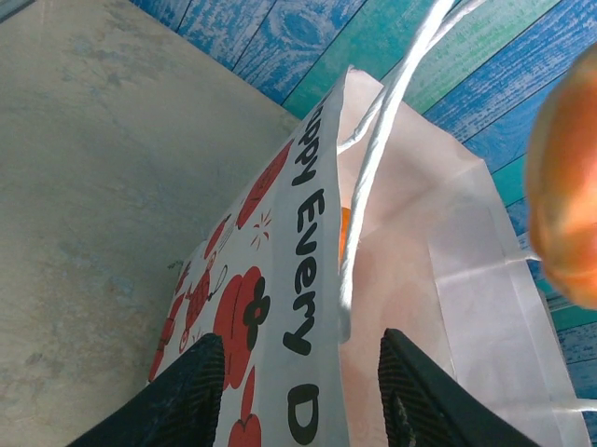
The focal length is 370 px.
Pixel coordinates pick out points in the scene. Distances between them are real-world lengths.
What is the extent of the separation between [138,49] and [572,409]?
1.774 ft

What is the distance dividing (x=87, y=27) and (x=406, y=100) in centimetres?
45.1

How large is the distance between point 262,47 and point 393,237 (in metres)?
0.405

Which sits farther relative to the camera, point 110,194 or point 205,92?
point 205,92

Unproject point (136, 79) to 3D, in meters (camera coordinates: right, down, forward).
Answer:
(-0.199, -0.176, 0.439)

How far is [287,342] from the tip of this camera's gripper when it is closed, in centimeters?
2.1

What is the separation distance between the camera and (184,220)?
39.0 cm

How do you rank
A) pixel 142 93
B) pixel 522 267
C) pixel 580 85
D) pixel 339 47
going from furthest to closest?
pixel 339 47
pixel 142 93
pixel 522 267
pixel 580 85

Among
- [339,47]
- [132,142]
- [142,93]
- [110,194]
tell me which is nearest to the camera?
[110,194]

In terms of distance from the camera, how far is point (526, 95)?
1.800 ft

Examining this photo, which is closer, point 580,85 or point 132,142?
point 580,85

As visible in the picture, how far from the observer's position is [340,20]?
502 mm

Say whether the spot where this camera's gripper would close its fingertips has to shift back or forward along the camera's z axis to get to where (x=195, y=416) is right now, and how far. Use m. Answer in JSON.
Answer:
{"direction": "back", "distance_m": 0.022}

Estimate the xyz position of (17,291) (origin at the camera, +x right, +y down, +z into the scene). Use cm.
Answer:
(-21.7, 5.1, 27.6)

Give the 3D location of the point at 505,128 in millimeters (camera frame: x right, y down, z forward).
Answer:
(338, -158, 595)

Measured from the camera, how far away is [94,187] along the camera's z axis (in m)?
0.348

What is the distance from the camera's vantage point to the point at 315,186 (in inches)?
5.61

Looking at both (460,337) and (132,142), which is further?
(132,142)

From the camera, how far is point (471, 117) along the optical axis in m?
0.589

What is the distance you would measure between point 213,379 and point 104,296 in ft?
0.891

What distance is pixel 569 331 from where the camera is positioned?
86.8 centimetres

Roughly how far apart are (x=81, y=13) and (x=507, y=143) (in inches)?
25.79

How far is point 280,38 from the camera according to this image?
20.86 inches

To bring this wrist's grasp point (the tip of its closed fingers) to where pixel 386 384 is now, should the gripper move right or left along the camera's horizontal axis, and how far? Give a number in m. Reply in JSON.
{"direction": "right", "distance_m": 0.020}

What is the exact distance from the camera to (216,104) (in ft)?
1.650

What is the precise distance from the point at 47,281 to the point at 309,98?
17.86 inches

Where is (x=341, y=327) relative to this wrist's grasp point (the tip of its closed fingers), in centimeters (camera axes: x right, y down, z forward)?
(1.1, -0.5, 0.2)
